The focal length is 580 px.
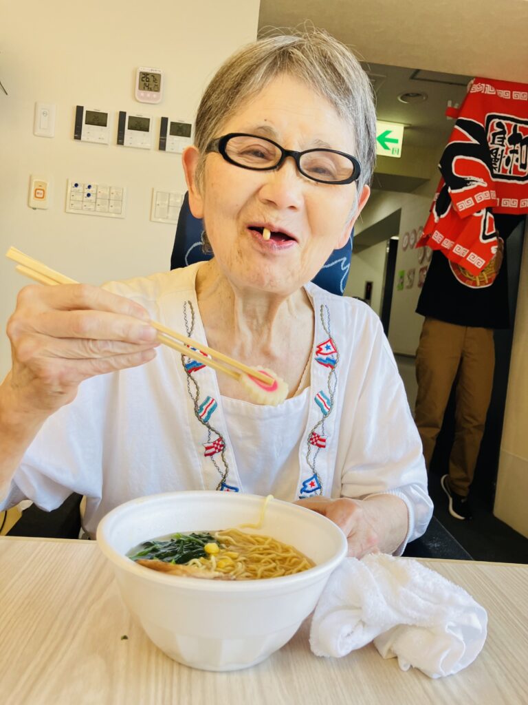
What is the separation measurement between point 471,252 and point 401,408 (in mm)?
2403

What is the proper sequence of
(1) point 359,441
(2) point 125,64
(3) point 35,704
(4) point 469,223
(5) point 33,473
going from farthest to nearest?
1. (4) point 469,223
2. (2) point 125,64
3. (1) point 359,441
4. (5) point 33,473
5. (3) point 35,704

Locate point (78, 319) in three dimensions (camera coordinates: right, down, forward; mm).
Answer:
(-205, -36, 638)

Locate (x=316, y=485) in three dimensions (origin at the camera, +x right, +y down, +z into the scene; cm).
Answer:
(11, 27, 117)

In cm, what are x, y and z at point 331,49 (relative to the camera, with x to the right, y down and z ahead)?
(12, -55, 105)

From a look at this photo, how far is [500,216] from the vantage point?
3.47m

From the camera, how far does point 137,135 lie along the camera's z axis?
2.74 metres

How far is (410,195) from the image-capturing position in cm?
654

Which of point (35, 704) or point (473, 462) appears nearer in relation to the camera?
point (35, 704)

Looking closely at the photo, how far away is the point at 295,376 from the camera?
120 cm

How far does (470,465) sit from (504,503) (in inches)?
11.8

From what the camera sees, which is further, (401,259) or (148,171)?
(401,259)

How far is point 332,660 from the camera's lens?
0.61 metres

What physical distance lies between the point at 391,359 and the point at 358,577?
2.43ft

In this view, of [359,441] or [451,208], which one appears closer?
[359,441]

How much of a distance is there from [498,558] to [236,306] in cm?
260

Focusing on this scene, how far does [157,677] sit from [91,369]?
34cm

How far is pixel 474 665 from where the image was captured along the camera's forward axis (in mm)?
626

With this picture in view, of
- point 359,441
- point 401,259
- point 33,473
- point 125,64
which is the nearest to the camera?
point 33,473

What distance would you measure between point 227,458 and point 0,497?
0.40 m

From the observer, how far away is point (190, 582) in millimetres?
483

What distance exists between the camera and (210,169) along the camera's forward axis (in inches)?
40.7

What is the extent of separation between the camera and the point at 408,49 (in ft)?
10.6
